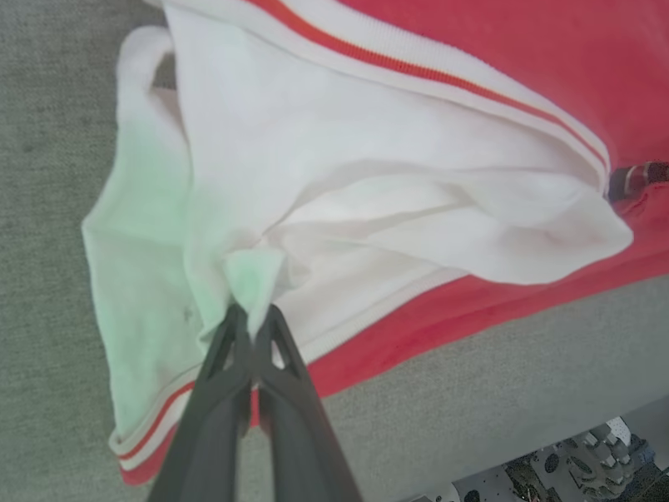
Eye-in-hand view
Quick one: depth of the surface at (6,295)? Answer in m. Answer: About 0.119 m from the camera.
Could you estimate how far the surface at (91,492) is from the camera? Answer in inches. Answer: It's roughly 5.4 in from the lens.
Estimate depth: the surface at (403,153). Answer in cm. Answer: Depth: 16.5 cm.
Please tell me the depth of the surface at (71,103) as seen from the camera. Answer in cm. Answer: Maybe 12.4 cm.
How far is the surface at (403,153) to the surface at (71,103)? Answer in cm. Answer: About 12.3 cm, straight-line.
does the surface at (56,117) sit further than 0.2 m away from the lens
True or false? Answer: false
